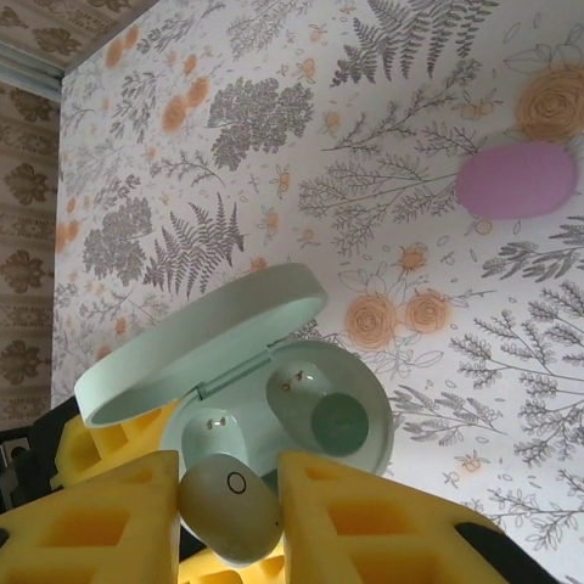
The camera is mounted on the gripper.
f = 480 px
The width of the earbud is 2.0 centimetres.
The earbud near (231,499) lies at a distance from the empty well near (218,428) of about 3.1 centimetres.
